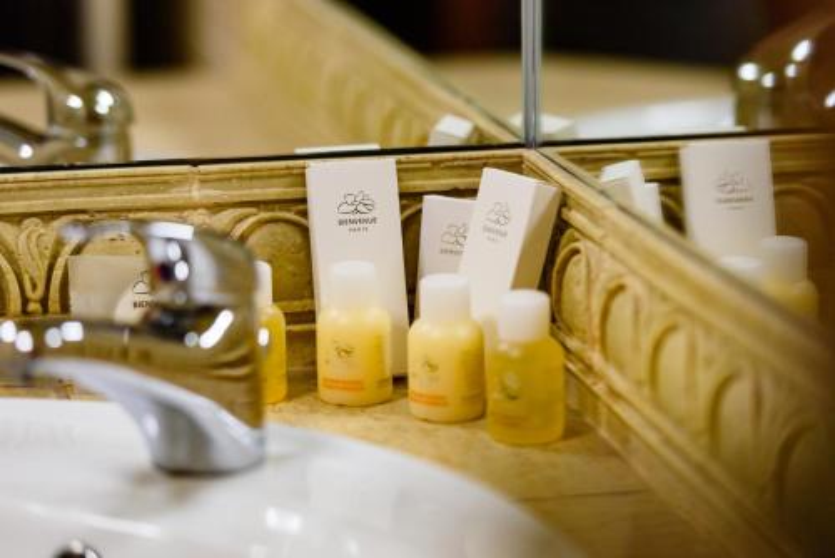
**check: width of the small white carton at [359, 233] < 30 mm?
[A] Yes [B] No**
B

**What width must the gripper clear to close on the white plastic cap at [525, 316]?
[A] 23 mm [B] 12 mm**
A

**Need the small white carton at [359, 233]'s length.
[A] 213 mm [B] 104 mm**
B

